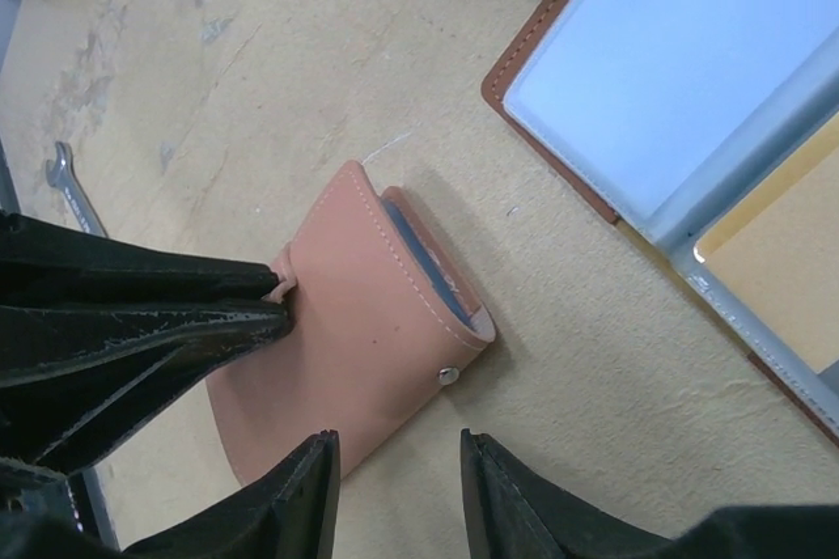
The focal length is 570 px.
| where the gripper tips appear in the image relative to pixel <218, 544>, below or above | above |
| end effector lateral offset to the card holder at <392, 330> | 0.3 cm left |
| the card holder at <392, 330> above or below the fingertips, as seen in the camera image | above |
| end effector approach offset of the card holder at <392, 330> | 2.9 cm |
